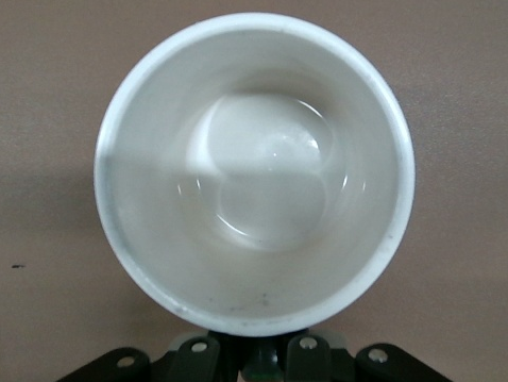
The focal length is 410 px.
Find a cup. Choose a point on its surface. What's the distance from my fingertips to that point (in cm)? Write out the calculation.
Where the fingertips would meet: pixel (263, 313), depth ~ 16.4 cm
Cup: pixel (256, 172), depth ~ 18.6 cm
Ahead = object depth - fingertip depth = 18.6 - 16.4 = 2.2 cm
Right of the fingertips ~ -0.5 cm
Down from the fingertips ~ -5.5 cm
Distance = sqrt(ahead**2 + right**2 + down**2) = sqrt(2.2**2 + (-0.5)**2 + (-5.5)**2) = 5.9 cm
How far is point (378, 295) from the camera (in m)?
0.200
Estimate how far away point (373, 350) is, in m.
0.111
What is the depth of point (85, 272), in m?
0.205
